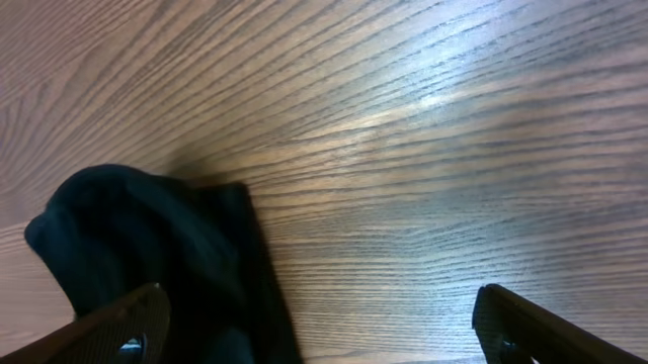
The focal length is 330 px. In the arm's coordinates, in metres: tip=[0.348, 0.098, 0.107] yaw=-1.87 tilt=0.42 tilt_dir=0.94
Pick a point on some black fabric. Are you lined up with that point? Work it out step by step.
Black fabric: pixel (129, 231)
Going straight down, the gripper lands at: (397, 186)
Error right in the image ≈ -0.164 m
Error up in the image ≈ -0.035 m
Image right, in the arm's axes = (cos(yaw), sin(yaw)) = (cos(-1.87), sin(-1.87)) = (-0.295, -0.956)
Image up, in the arm's axes = (-sin(yaw), cos(yaw)) = (0.956, -0.295)
Move = error right × image right + error up × image up = -0.164 × (-0.295, -0.956) + (-0.035) × (0.956, -0.295) = (0.015, 0.167) m
Goal = tip + move = (0.348, 0.098) + (0.015, 0.167) = (0.363, 0.265) m
Length of the move = √(0.015² + 0.167²) = 0.168 m
Lined up (within 0.02 m)? 0.168 ≥ 0.02, so no
